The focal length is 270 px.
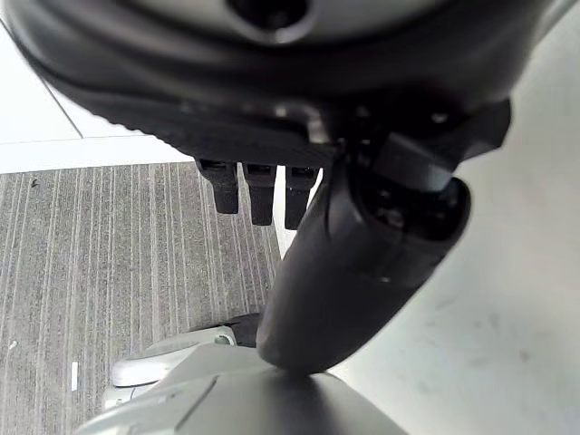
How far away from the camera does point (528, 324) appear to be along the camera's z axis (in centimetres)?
9.0

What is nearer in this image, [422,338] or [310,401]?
[310,401]

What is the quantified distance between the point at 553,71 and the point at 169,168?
779 millimetres

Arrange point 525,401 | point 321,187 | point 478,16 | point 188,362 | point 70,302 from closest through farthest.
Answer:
point 478,16, point 321,187, point 525,401, point 188,362, point 70,302

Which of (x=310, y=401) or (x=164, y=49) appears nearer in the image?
(x=164, y=49)

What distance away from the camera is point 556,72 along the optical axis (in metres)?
0.07

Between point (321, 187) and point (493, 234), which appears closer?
point (321, 187)

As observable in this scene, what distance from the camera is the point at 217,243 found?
2.191ft

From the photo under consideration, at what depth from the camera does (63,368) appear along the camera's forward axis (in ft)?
1.71

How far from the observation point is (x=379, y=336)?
177 mm

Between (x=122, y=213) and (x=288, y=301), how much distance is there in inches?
28.60

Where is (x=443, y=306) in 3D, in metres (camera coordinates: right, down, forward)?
(0.063, 0.035, 0.123)

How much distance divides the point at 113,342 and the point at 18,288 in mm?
232

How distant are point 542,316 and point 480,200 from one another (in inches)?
1.63

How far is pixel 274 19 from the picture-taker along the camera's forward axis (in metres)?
0.04

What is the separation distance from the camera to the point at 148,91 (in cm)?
4.8

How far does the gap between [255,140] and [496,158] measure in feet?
0.27

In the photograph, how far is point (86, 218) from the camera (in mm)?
637

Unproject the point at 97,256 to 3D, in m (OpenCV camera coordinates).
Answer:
(-0.457, 0.064, 0.610)

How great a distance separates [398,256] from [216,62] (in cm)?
4.6

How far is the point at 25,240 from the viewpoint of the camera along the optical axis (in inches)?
23.48

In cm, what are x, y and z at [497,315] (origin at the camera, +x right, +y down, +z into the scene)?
(7.1, 3.2, 9.9)

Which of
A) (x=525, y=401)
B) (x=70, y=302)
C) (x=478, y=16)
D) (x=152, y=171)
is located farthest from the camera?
(x=152, y=171)
